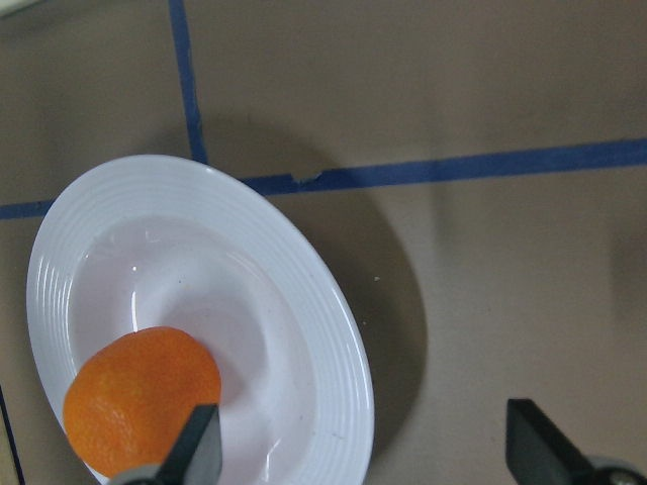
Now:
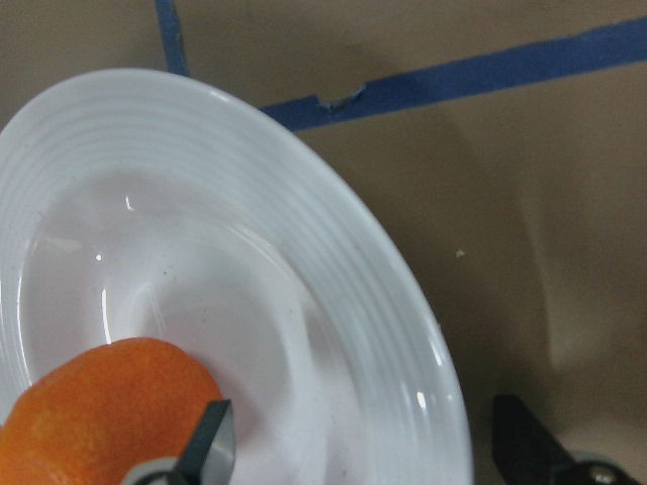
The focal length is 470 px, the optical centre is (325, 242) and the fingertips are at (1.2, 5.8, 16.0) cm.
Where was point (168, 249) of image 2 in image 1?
[182, 265]
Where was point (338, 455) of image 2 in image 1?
[297, 408]
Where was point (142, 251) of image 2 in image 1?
[162, 266]
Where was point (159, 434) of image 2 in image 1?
[181, 389]
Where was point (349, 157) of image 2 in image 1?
[311, 215]
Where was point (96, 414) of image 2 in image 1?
[143, 374]
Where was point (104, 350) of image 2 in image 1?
[141, 334]
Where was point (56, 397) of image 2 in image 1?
[115, 362]
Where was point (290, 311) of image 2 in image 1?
[268, 311]
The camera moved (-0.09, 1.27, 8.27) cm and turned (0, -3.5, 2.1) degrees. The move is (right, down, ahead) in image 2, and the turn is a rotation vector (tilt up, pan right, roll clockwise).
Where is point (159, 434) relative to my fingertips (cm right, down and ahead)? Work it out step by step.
Match in image 1: (181, 389)
Lens distortion: small
With the camera's turn undone = (181, 389) rotated by (0, 3.5, -2.1) degrees = (217, 391)
Parallax in x = 217 - 159 = 58 px
Pixels from centre = 217 - 325 = -108 px
Depth = (focal length * move right - pixels from centre * move ahead) / parallax = (470 * (-0.09) - (-108) * 8.27) / 58 = (-42.3 - (-893.16)) / 58 = 850.86 / 58 = 14.7 cm
Right of the camera = (x - centre x) * depth / focal length = (159 - 325) * 14.7 / 470 = -5.2 cm
Down from the camera = (y - centre y) * depth / focal length = (434 - 242) * 14.7 / 470 = 6.0 cm
From the fingertips = (right, down, depth) - fingertips = (-5.2, 6.0, 14.7) - (1.2, 5.8, 16.0) = (-6.4, 0.2, -1.3) cm
Would the fingertips close on that exact spot? no
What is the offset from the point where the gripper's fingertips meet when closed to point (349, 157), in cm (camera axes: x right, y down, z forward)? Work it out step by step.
Match in image 1: (311, 215)
Lens distortion: small
With the camera's turn undone = (311, 215) rotated by (0, 3.5, -2.1) degrees = (339, 215)
Parallax in y = 215 - 157 = 58 px
Pixels from centre = 215 - 242 = -27 px
Depth = (focal length * move down - pixels from centre * move ahead) / parallax = (470 * 1.27 - (-27) * 8.27) / 58 = (596.9 - (-223.29)) / 58 = 820.19 / 58 = 14.1 cm
Right of the camera = (x - centre x) * depth / focal length = (349 - 325) * 14.1 / 470 = 0.7 cm
Down from the camera = (y - centre y) * depth / focal length = (157 - 242) * 14.1 / 470 = -2.5 cm
From the fingertips = (right, down, depth) - fingertips = (0.7, -2.5, 14.1) - (1.2, 5.8, 16.0) = (-0.5, -8.3, -1.9) cm
Would the fingertips close on that exact spot? no
